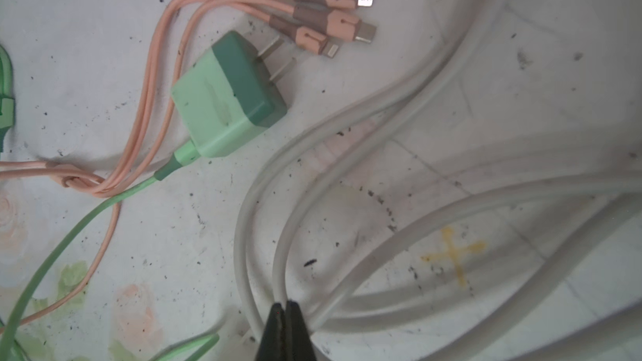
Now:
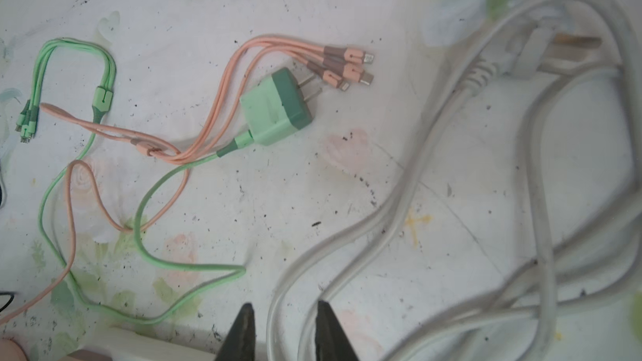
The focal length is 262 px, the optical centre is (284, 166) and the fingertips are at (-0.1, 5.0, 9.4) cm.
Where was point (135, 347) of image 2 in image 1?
out of view
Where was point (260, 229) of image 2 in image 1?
[233, 273]
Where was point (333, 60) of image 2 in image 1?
[310, 9]
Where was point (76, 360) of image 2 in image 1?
out of view
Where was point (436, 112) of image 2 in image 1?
[483, 77]
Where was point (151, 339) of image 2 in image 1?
out of view
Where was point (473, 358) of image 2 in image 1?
out of view
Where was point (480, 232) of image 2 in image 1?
[567, 263]
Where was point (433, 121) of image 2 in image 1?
[479, 92]
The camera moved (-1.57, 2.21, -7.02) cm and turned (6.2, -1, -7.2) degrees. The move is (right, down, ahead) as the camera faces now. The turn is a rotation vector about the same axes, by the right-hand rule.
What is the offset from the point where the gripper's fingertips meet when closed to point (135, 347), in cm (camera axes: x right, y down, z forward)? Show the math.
In image 1: out of view, so can't triangulate
Depth by eye ≈ 22.5 cm
Right of the camera ≈ -12.8 cm
Down from the camera ≈ 14.5 cm
Offset = (right, down, depth) - fingertips = (-12.8, 14.5, 22.5) - (-0.1, 5.0, 9.4) = (-12.7, 9.5, 13.1) cm
Would closing now pinch that exact spot? no
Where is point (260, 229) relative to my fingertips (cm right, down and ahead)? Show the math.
In image 1: (233, 273)
Lens distortion: small
With the camera's turn undone = (233, 273) rotated by (-6.2, 1, 7.2) degrees = (220, 300)
Shift in y = 300 - 229 = 71 px
Pixels from centre = 300 - 166 = 134 px
Depth = (focal length · move down - pixels from centre · move ahead) / shift = (262 · 2.21 - 134 · (-7.02)) / 71 = (579.02 - (-940.68)) / 71 = 1519.7 / 71 = 21.4 cm
Right of the camera ≈ -2.0 cm
Down from the camera ≈ 4.8 cm
Offset = (right, down, depth) - fingertips = (-2.0, 4.8, 21.4) - (-0.1, 5.0, 9.4) = (-1.9, -0.2, 12.0) cm
Would closing now pinch that exact spot? no
